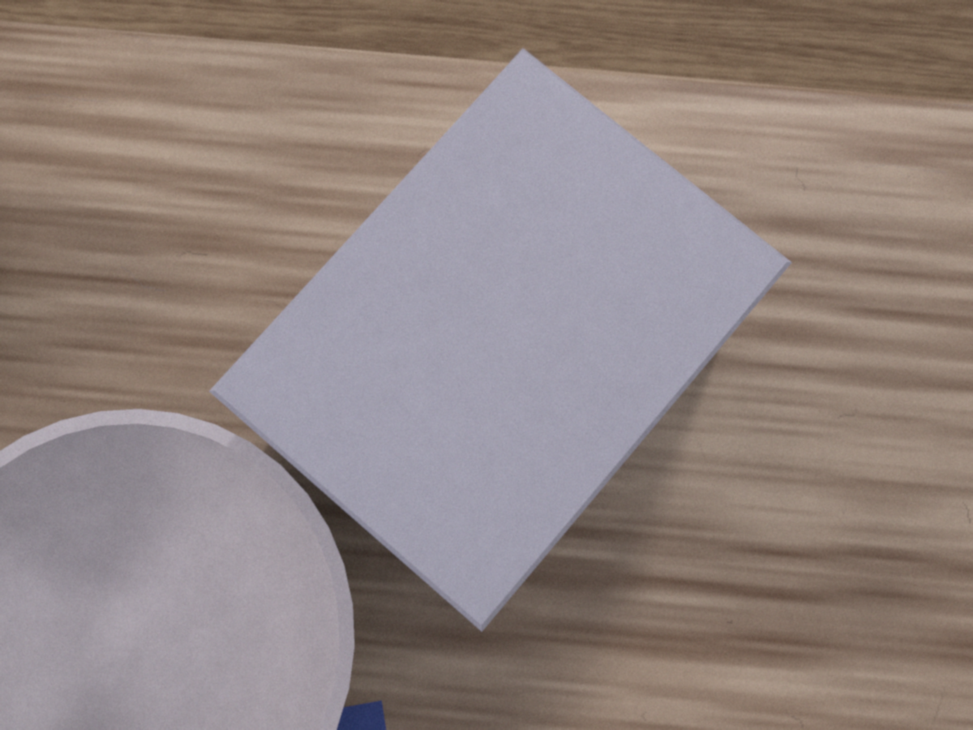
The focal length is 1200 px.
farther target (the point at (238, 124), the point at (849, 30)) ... The point at (849, 30)
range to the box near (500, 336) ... 8.4 inches
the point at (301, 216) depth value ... 11.3 inches
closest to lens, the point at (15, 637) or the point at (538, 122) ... The point at (538, 122)
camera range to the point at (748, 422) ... 10.9 inches
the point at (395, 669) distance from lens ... 10.5 inches
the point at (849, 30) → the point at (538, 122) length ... 43.3 inches
